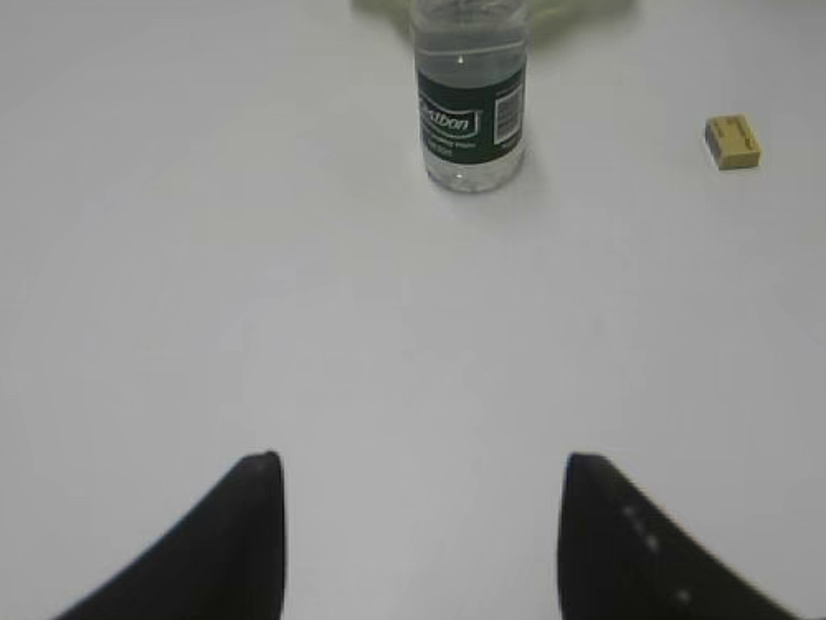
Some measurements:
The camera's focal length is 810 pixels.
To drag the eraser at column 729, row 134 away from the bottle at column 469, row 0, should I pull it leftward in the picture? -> no
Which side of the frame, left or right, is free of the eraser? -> left
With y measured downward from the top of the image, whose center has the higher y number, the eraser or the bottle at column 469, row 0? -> the eraser
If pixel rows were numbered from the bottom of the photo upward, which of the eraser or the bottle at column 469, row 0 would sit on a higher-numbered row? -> the bottle
